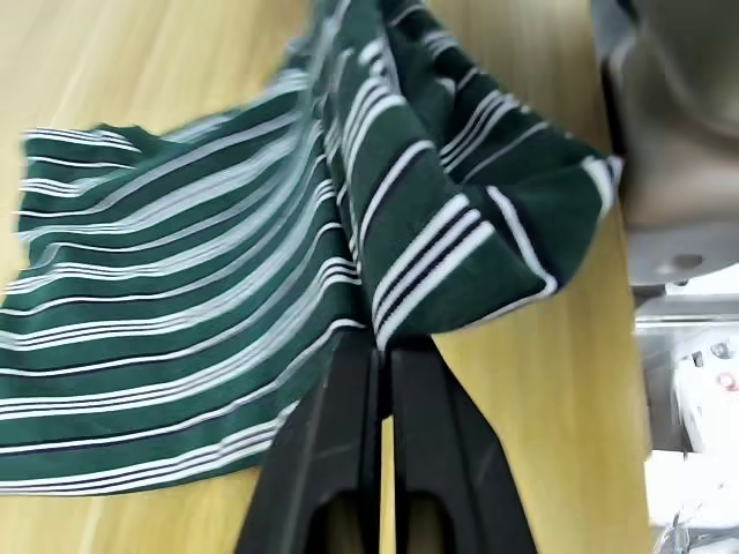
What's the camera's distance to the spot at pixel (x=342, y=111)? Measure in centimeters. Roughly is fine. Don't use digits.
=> Twelve centimetres
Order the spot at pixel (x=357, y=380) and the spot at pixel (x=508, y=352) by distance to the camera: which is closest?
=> The spot at pixel (x=357, y=380)
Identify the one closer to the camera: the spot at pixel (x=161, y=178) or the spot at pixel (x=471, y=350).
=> The spot at pixel (x=471, y=350)
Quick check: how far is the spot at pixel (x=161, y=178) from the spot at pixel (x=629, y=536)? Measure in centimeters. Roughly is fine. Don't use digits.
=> Twenty-nine centimetres
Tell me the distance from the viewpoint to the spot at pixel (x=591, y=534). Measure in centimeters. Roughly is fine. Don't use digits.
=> Thirteen centimetres
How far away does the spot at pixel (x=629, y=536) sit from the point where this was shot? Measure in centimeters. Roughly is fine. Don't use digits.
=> Thirteen centimetres
